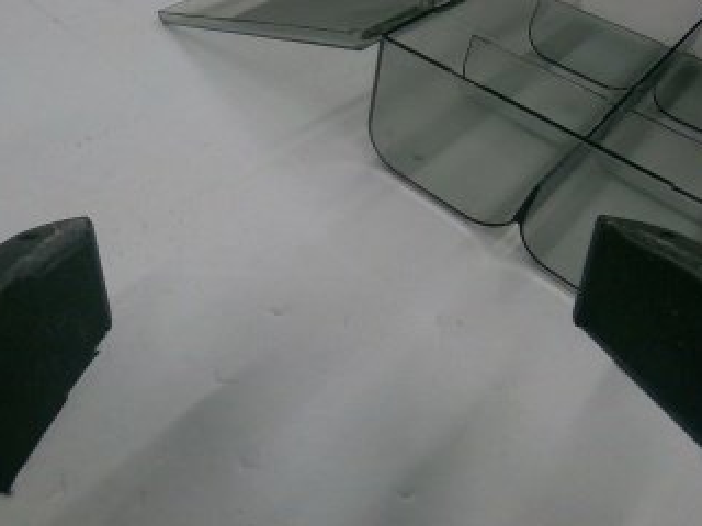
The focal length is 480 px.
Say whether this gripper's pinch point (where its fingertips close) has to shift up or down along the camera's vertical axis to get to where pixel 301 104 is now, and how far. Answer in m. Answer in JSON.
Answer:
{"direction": "up", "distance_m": 0.059}

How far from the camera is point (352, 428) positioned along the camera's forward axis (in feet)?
0.381

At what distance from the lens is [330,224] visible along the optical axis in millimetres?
154

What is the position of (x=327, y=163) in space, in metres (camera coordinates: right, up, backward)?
(-0.009, 0.036, -0.172)

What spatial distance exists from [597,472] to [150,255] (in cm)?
13.2

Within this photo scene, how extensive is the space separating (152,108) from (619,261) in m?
0.168

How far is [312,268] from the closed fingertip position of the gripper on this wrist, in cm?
3.7

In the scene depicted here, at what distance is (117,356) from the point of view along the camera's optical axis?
11.8 centimetres

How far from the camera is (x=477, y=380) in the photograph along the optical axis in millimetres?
129

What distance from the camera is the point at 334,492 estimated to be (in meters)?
0.107

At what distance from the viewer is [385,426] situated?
118 mm

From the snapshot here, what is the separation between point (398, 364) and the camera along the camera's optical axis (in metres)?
0.128

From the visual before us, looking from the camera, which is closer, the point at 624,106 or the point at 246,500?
the point at 246,500

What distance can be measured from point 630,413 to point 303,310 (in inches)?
3.57

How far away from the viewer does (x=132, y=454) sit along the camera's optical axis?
4.14 inches

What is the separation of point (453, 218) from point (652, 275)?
101mm

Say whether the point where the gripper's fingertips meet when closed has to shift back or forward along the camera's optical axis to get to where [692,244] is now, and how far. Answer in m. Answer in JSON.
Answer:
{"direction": "back", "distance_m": 0.042}

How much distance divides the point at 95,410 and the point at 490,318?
108 mm

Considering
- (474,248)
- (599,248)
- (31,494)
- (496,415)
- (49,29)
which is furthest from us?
(49,29)

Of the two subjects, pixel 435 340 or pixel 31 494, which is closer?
pixel 31 494

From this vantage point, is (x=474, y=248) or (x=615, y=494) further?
(x=474, y=248)

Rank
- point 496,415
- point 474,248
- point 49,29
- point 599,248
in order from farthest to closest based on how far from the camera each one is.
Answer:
point 49,29, point 474,248, point 496,415, point 599,248

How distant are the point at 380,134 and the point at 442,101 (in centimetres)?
2.3

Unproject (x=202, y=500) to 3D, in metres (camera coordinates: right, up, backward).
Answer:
(-0.033, -0.052, -0.102)

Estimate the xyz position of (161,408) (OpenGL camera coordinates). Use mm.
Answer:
(-46, -35, -112)

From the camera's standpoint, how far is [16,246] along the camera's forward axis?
0.200 ft

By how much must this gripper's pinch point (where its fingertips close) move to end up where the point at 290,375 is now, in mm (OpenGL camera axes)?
(-13, -34, -14)
